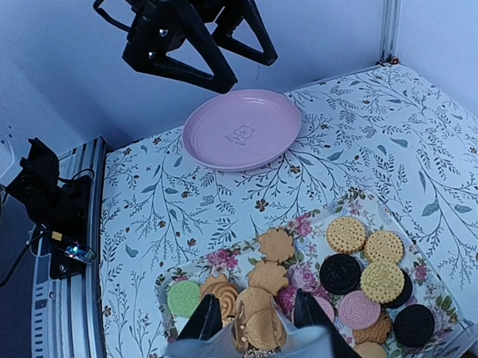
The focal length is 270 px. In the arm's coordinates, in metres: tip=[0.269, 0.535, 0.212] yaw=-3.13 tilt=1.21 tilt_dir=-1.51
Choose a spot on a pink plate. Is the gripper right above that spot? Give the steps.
Pink plate: pixel (242, 128)
Going straight down, the gripper lands at: (283, 347)
Error right in the image ≈ -0.045 m
Error up in the image ≈ 0.342 m
Image right, in the arm's axes = (cos(yaw), sin(yaw)) = (cos(-3.13), sin(-3.13)) = (-1.000, -0.012)
Image up, in the arm's axes = (-sin(yaw), cos(yaw)) = (0.012, -1.000)
Move = error right * image right + error up * image up = -0.045 * (-1.000, -0.012) + 0.342 * (0.012, -1.000) = (0.049, -0.341) m
Target = tip + move = (0.269, 0.535) + (0.049, -0.341) = (0.318, 0.194) m
Distance to move = sqrt(0.049^2 + (-0.341)^2) = 0.345 m
Lined up (within 0.02 m)? 0.345 >= 0.02, so no
